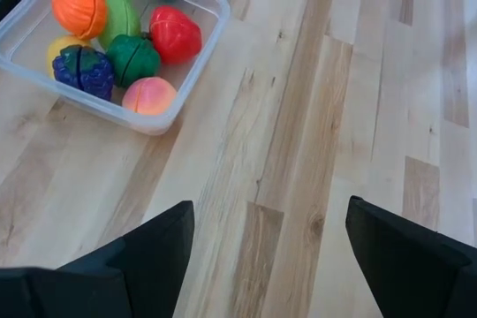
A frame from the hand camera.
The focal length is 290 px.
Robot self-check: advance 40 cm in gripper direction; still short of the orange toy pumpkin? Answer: No.
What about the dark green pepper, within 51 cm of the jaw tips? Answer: Yes.
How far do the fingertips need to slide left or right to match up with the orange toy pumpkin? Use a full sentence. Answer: The left/right displacement of the orange toy pumpkin relative to the tool tip is 15.9 cm to the left.
